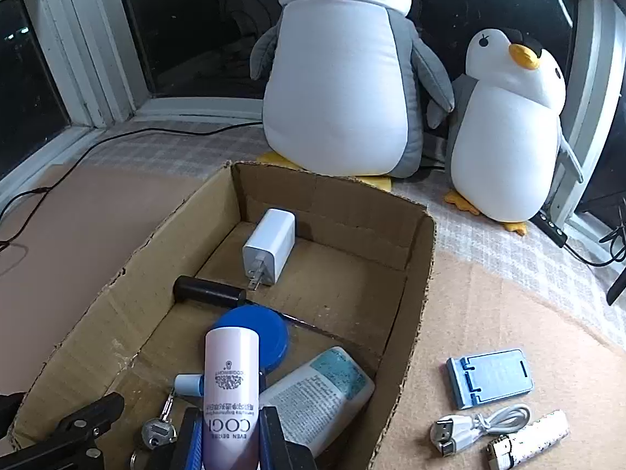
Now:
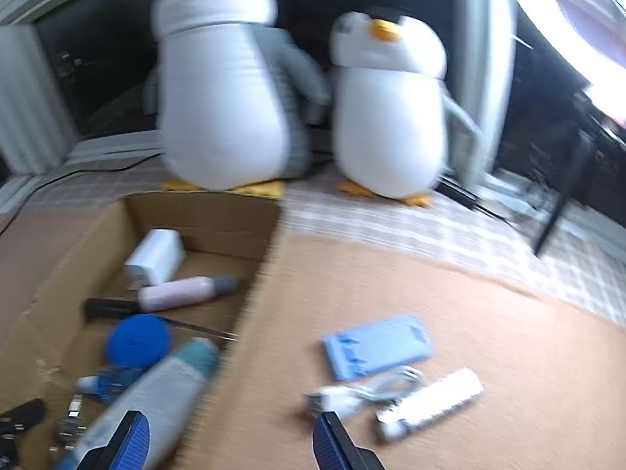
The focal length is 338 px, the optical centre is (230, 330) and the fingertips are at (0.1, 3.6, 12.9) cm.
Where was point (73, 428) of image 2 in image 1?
[161, 434]
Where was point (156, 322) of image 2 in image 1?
[275, 318]
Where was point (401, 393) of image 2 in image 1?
[513, 428]
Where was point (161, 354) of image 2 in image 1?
[281, 357]
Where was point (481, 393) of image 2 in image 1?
[567, 435]
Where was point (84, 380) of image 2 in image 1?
[182, 379]
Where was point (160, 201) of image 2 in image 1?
[276, 177]
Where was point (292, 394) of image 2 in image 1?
[414, 418]
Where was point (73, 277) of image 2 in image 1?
[169, 249]
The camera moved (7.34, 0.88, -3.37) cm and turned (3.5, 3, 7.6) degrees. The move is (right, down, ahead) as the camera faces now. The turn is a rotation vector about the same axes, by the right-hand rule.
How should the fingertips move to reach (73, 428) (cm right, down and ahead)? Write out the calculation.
Same point in image 1: (161, 434)
Lens distortion: too large to triangulate
Estimated depth ≈ 22.2 cm
Right of the camera ≈ -11.5 cm
Down from the camera ≈ 7.2 cm
Offset = (right, down, depth) − fingertips = (-11.5, 7.2, 22.2) − (0.1, 3.6, 12.9) = (-11.6, 3.6, 9.3) cm
Between the fingers? no
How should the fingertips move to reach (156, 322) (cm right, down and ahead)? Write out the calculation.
Same point in image 1: (275, 318)
Lens distortion: small
Without the rotation = (275, 318) rotated by (-3.5, -3, -7.6) degrees = (257, 334)
Shift in x = 257 − 156 = 101 px
Pixels from centre = 257 − 230 = 27 px
Depth = (focal length × move right − pixels from centre × move ahead) ÷ shift = (338 × 7.34 − 27 × (-3.37)) ÷ 101 = (2480.92 − (-90.99)) ÷ 101 = 2571.91 ÷ 101 = 25.5 cm
Right of the camera = (x − centre x) × depth ÷ focal length = (156 − 230) × 25.5 ÷ 338 = -5.6 cm
Down from the camera = (y − centre y) × depth ÷ focal length = (322 − 330) × 25.5 ÷ 338 = -0.6 cm
Offset = (right, down, depth) − fingertips = (-5.6, -0.6, 25.5) − (0.1, 3.6, 12.9) = (-5.7, -4.2, 12.6) cm
Between the fingers? no
